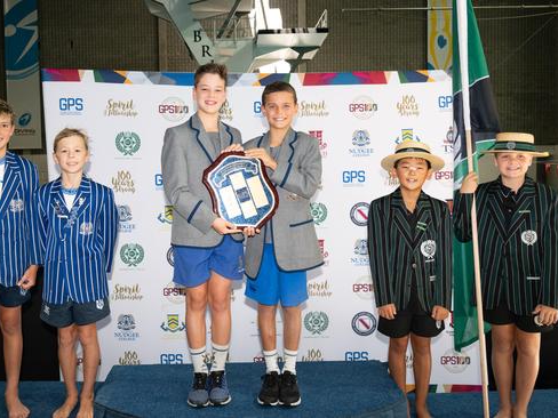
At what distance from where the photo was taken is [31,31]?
15.1 metres

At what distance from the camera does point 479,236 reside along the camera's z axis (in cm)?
276

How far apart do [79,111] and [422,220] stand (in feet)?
6.93

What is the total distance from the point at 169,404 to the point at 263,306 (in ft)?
1.94

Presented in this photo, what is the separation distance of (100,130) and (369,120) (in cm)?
168

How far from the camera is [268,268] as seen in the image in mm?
2542

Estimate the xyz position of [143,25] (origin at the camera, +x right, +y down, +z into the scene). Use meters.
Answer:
(-3.67, -4.97, 15.34)

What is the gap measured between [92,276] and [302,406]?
1102mm

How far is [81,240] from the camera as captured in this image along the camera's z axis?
2.56 metres

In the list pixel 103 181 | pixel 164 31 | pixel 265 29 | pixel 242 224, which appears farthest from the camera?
pixel 164 31

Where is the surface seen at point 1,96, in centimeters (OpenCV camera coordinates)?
(-775, -315, 1562)

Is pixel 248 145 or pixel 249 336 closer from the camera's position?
pixel 248 145

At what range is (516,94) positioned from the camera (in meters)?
16.9

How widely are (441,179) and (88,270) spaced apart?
7.32 ft

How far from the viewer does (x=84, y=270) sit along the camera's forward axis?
2.55 meters

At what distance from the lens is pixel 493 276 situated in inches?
108

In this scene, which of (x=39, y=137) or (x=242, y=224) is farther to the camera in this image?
(x=39, y=137)

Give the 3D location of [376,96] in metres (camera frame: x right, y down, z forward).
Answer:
(0.61, -0.71, 3.62)

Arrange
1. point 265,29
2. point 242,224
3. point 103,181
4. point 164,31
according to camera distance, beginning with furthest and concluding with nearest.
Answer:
point 164,31 → point 265,29 → point 103,181 → point 242,224

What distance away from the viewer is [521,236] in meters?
2.68

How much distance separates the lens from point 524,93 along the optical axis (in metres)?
16.9

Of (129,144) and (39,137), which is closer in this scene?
(129,144)

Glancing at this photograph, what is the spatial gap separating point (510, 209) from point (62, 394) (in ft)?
8.06
